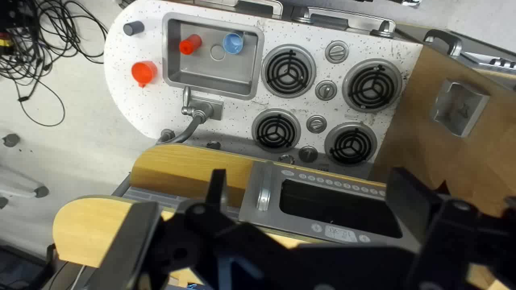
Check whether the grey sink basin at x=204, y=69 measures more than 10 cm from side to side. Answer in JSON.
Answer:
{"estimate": true}
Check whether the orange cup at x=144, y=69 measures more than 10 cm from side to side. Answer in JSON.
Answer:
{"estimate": false}
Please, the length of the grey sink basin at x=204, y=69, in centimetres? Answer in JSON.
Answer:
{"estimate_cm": 24.5}
